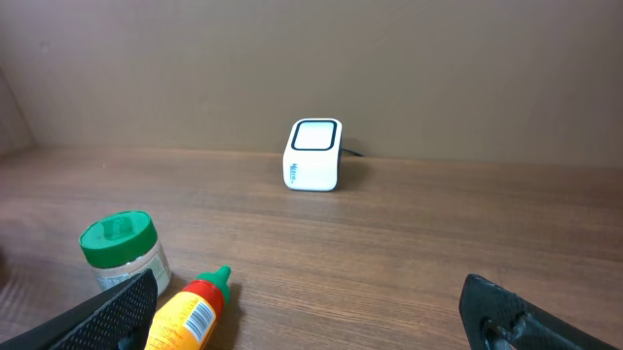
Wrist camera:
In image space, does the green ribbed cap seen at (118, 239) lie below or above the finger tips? Above.
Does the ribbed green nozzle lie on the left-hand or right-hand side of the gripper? Left.
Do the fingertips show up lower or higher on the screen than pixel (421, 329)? Higher.
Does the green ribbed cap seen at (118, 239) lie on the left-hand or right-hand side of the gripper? Left.
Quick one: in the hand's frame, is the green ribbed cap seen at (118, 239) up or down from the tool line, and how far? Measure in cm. Down 10.9 cm.
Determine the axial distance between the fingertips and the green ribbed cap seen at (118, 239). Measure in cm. About 17.1 cm.
